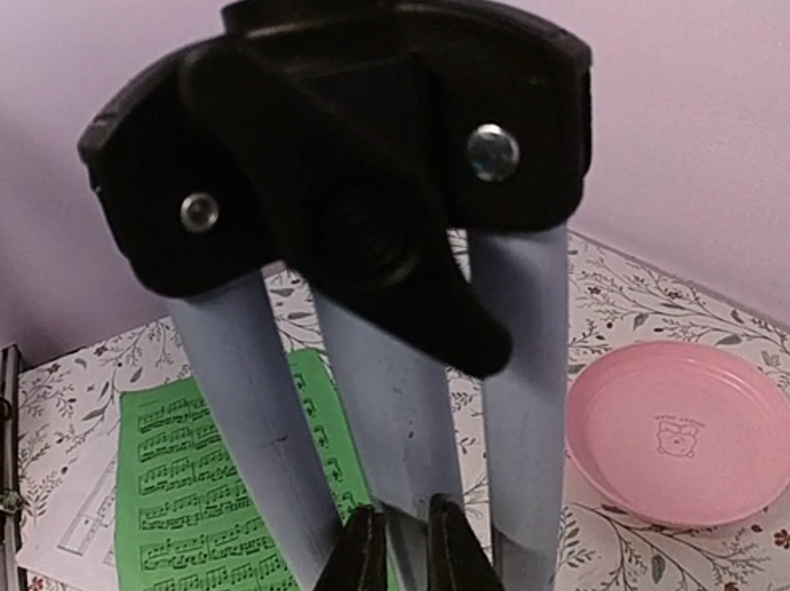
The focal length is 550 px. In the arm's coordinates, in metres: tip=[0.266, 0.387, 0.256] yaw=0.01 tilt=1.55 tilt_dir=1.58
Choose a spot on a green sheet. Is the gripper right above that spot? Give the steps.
Green sheet: at (201, 567)
Where the gripper would land: (405, 524)
Error right in the picture ≈ -0.168 m
Error up in the picture ≈ 0.131 m, after correcting for the viewing angle (in raw pixels, the point is below the landing spot)
Picture right, in the arm's axes = (cos(yaw), sin(yaw)) = (cos(0.01), sin(0.01)) = (1.000, 0.010)
Picture up, in the arm's axes = (-sin(yaw), cos(yaw)) = (-0.010, 1.000)
Move = error right × picture right + error up × picture up = -0.168 × (1.000, 0.010) + 0.131 × (-0.010, 1.000) = (-0.169, 0.129) m
Goal = tip + move = (0.266, 0.387) + (-0.169, 0.129) = (0.097, 0.516) m
Length of the move = √((-0.169)² + 0.129²) = 0.213 m
Lined up (within 0.02 m)? 0.213 ≥ 0.02, so no
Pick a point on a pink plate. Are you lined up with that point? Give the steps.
Pink plate: at (681, 433)
Where the gripper would land: (405, 524)
Error right in the picture ≈ 0.201 m
Error up in the picture ≈ 0.212 m
Picture right, in the arm's axes = (cos(yaw), sin(yaw)) = (cos(0.01), sin(0.01)) = (1.000, 0.010)
Picture up, in the arm's axes = (-sin(yaw), cos(yaw)) = (-0.010, 1.000)
Move = error right × picture right + error up × picture up = 0.201 × (1.000, 0.010) + 0.212 × (-0.010, 1.000) = (0.199, 0.214) m
Goal = tip + move = (0.266, 0.387) + (0.199, 0.214) = (0.465, 0.601) m
Length of the move = √(0.199² + 0.214²) = 0.292 m
Lined up (within 0.02 m)? 0.292 ≥ 0.02, so no
